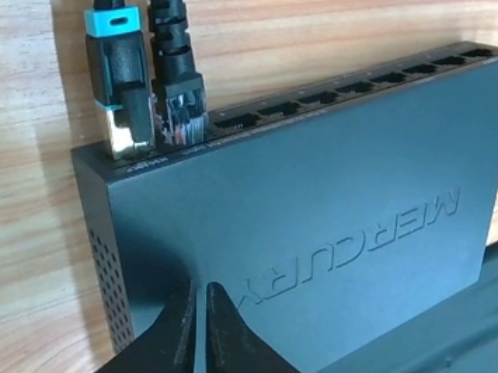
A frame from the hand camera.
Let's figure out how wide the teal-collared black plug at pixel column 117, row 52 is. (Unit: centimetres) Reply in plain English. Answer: A gripper closing on the teal-collared black plug at pixel column 117, row 52 needs an opening of about 1.3 cm.
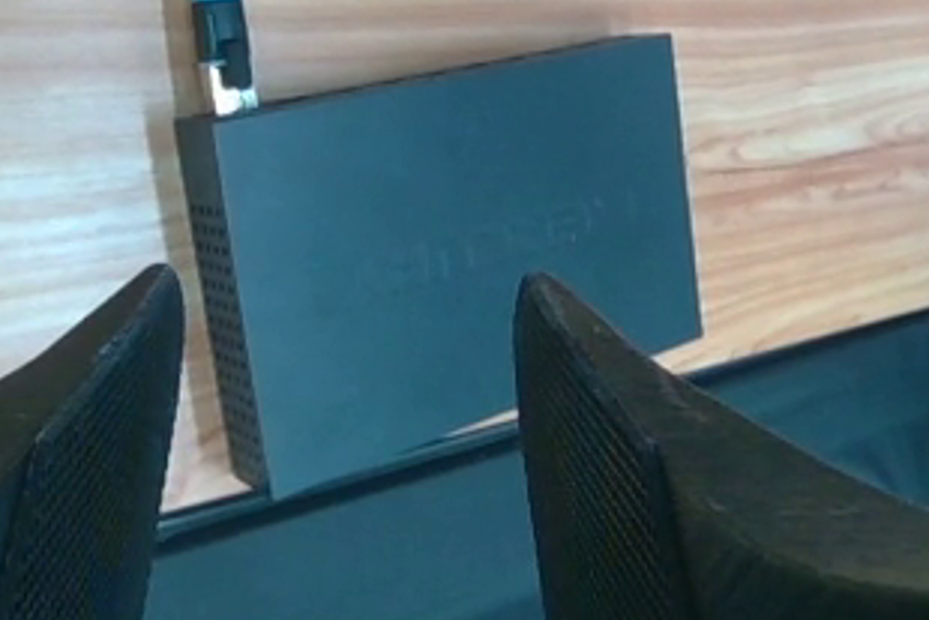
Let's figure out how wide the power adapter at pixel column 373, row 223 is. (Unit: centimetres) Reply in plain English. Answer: A gripper closing on the power adapter at pixel column 373, row 223 needs an opening of about 9.7 cm.
